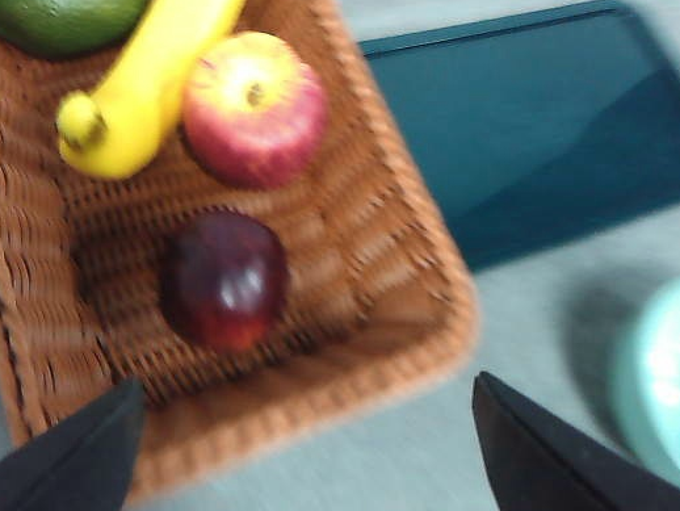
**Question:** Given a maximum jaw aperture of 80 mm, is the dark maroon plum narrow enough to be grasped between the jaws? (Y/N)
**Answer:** Y

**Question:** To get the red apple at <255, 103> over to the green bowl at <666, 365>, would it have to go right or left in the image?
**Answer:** right

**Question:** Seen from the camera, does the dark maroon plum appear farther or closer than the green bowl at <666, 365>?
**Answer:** closer

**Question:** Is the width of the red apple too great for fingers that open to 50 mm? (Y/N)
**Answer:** Y

